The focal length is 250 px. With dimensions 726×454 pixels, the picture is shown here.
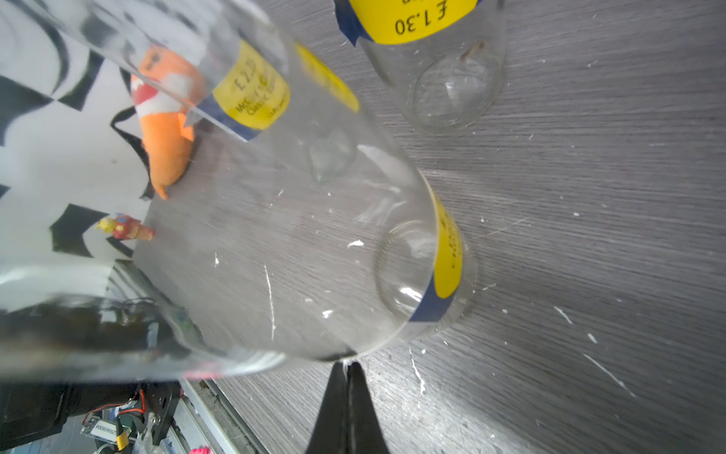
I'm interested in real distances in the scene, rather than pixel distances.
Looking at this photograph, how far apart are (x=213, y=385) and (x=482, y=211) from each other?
30.6cm

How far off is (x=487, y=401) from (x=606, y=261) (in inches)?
3.49

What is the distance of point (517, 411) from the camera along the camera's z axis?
129mm

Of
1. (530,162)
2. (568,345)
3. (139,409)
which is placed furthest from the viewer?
(139,409)

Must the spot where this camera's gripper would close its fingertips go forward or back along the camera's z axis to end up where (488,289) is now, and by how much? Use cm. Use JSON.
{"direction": "forward", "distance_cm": 5.3}

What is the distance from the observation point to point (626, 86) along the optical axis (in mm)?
133

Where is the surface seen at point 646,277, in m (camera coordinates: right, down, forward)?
(0.135, 0.021, 0.115)

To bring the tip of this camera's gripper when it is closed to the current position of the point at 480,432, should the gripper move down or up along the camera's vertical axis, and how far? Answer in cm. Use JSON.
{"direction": "down", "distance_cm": 5.1}

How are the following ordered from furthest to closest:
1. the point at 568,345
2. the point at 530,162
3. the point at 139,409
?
the point at 139,409, the point at 530,162, the point at 568,345

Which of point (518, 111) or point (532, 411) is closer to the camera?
point (532, 411)

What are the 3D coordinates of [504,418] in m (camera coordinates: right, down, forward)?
(0.080, 0.091, 0.131)

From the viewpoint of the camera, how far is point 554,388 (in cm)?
12.4

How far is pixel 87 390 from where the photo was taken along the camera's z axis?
28.5 centimetres

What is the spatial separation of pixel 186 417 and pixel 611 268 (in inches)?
15.09

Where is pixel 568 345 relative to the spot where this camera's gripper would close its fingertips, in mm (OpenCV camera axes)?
(107, 3, 29)

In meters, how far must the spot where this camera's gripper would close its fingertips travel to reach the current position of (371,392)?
0.095

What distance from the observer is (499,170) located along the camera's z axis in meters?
0.158

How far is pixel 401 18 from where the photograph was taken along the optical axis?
103mm

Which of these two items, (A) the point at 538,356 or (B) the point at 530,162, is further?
(B) the point at 530,162

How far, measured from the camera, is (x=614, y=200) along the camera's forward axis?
4.98 inches

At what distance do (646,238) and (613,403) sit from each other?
71mm

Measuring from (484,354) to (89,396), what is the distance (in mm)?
411

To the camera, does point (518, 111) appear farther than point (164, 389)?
No

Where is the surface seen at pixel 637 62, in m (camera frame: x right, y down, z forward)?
(0.151, -0.082, 0.133)

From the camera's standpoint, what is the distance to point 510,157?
15.7 cm

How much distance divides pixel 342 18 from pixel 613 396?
19.5 centimetres

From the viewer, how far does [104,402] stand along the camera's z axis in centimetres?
29.4
